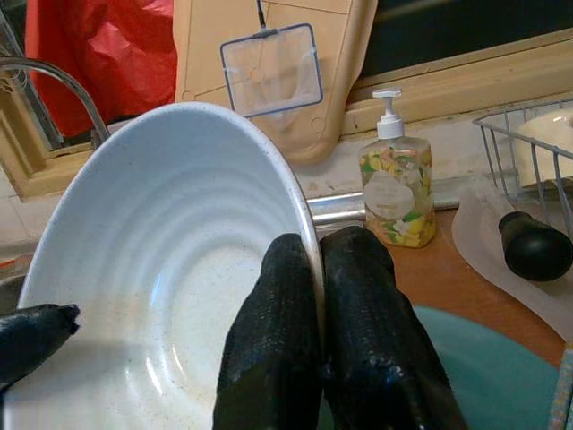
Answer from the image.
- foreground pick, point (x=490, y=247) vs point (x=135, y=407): point (x=135, y=407)
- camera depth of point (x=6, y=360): 15.4 centimetres
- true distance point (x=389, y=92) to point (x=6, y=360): 38.7 centimetres
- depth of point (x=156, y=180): 17.4 centimetres
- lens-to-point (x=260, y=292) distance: 7.0 centimetres
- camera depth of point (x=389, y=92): 39.4 centimetres
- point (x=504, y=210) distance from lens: 39.7 centimetres
